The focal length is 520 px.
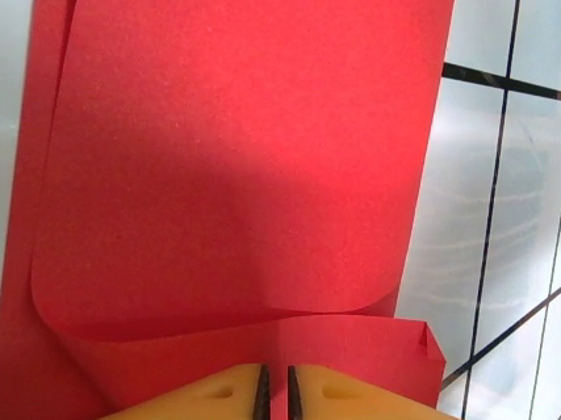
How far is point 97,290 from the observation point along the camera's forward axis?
0.070 meters

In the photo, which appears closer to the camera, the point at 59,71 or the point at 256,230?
the point at 59,71

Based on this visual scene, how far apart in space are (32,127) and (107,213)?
0.015 m

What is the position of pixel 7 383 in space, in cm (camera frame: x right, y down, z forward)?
(-3.4, 2.2, 6.4)

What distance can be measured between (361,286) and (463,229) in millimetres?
66

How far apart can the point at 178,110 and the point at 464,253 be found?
12.4 cm

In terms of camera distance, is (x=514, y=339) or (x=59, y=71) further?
(x=514, y=339)

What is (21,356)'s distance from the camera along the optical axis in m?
0.065

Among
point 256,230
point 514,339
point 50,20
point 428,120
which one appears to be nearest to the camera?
point 50,20

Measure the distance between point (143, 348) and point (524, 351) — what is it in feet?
0.733

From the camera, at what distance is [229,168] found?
0.084 meters

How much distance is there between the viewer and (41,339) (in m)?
0.066

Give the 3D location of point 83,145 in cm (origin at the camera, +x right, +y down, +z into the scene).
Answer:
(-2.5, -0.8, 6.5)

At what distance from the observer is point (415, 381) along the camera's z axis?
122 mm

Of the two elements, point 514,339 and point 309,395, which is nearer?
point 309,395

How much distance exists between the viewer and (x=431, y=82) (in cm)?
13.0

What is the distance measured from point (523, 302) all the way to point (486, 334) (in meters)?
0.042

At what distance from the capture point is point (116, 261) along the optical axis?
0.235 feet

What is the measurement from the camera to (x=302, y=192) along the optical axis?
97mm

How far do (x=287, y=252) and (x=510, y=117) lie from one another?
0.122m

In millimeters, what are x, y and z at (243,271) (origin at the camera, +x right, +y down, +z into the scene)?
(-6, 10, 90)

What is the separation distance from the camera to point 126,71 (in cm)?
6.8

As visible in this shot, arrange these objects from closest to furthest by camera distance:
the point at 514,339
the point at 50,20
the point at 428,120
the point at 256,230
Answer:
1. the point at 50,20
2. the point at 256,230
3. the point at 428,120
4. the point at 514,339
